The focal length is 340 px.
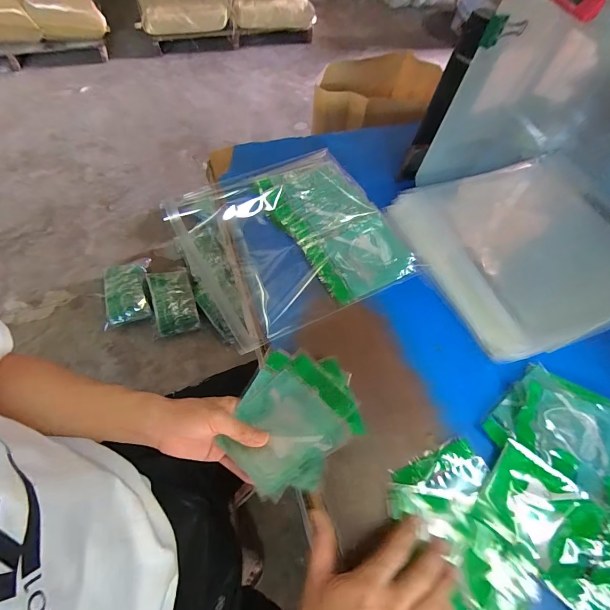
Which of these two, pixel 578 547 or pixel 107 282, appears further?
pixel 107 282

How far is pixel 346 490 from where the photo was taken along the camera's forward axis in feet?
1.19

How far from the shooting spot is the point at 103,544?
0.32 metres

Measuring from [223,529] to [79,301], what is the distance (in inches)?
45.84

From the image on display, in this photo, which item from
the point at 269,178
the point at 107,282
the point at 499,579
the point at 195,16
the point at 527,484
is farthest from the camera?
the point at 195,16

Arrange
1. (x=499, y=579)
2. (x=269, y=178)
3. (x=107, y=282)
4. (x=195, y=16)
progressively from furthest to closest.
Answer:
(x=195, y=16) → (x=107, y=282) → (x=269, y=178) → (x=499, y=579)

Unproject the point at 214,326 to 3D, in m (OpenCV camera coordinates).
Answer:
(-0.340, 0.083, 1.234)

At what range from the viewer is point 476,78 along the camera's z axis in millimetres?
499

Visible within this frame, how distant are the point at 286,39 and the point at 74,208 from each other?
1588 mm

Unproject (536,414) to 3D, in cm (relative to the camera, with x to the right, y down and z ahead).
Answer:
(28.3, 13.6, 43.8)

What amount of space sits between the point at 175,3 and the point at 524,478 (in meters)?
2.69

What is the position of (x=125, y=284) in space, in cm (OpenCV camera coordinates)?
(-68.6, -7.7, 125.4)

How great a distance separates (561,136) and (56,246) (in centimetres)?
175.9

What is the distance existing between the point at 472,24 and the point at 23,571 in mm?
770

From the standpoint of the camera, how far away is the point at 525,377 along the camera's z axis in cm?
46.0

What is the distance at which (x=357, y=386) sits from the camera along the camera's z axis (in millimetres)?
450

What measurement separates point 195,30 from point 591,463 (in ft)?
8.79

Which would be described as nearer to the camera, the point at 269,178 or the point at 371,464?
the point at 371,464

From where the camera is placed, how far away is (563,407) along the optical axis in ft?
1.46

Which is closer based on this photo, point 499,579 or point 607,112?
point 499,579

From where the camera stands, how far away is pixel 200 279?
1.33 metres

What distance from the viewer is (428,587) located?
0.31 metres

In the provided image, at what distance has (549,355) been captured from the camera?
0.48 metres
